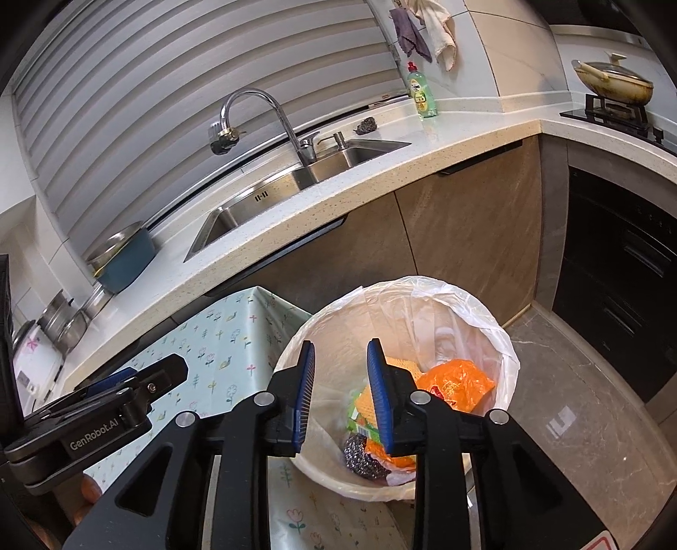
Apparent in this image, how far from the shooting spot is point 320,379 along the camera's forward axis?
0.34 metres

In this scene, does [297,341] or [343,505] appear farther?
[297,341]

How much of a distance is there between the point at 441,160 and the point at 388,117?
2.034 feet

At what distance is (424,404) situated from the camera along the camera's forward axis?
75mm

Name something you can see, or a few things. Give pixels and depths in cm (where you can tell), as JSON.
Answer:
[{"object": "yellow foam net", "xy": [404, 364]}, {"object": "white trash bin", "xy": [292, 351]}, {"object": "orange wrapper", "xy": [457, 381], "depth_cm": 23.6}, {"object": "dark scouring ball", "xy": [360, 453], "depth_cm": 28.3}, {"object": "pan", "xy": [614, 83]}]

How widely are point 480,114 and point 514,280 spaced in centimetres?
55.9

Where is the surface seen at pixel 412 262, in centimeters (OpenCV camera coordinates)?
(16.1, -4.8, 56.5)

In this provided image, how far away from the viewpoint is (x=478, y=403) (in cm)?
20.8

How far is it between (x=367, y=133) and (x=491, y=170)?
1.672ft

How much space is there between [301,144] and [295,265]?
51.7 cm

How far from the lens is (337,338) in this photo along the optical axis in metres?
0.35

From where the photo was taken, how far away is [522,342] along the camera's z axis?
0.84 metres

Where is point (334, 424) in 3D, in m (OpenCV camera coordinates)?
(-0.009, 0.198, 0.336)

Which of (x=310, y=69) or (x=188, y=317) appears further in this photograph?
(x=310, y=69)

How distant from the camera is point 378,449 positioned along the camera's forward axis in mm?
279

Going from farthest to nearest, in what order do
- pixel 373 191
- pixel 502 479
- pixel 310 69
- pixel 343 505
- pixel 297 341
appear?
pixel 310 69 → pixel 373 191 → pixel 297 341 → pixel 343 505 → pixel 502 479

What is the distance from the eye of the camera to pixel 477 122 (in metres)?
0.53

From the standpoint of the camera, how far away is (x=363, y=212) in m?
0.47
